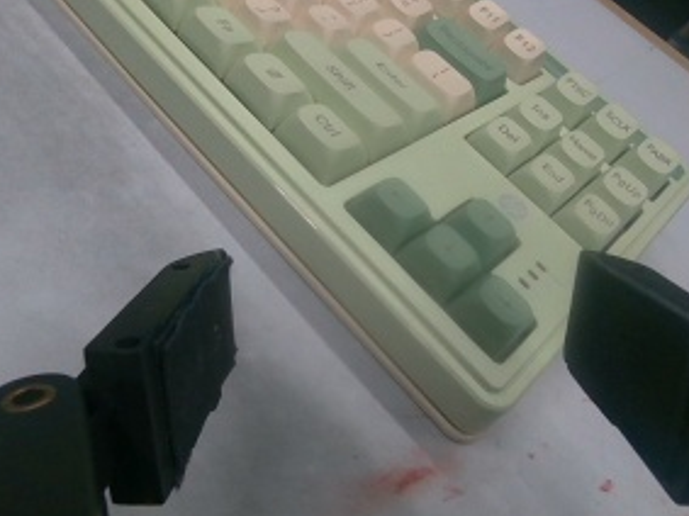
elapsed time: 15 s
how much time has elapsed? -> 15 s
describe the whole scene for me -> A pale green keyboard with green and cream keycaps sits at an angle on a light grey-white surface. Two black gripper jaws come in from the left and right edges. There are some reddish smudges on the surface near the bottom.
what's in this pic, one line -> A gripper's view of the corner of a green and cream keyboard lying on a pale, red-stained surface.
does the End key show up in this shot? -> Yes, the End key is visible below Home in the navigation cluster.
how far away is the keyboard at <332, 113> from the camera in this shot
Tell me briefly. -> The depth at the keyboard at <332, 113> is 15.2 cm.
